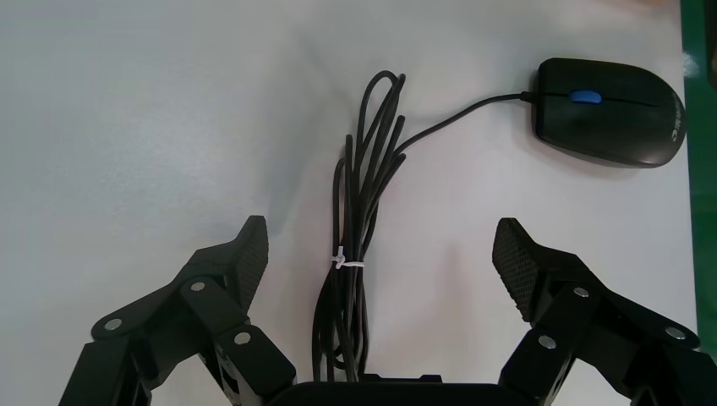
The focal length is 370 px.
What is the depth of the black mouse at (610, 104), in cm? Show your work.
Actual span: about 5.8 cm
Edge pixels: (600, 158), (619, 63)
Span in the image = sqrt((619 - 600)^2 + (158 - 63)^2) = 97 px
Depth = focal length * actual span / span in the image = 370 * 5.8 / 97 = 22.1 cm
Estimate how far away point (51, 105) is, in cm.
15.7
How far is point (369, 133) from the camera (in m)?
0.19
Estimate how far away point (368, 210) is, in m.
0.18
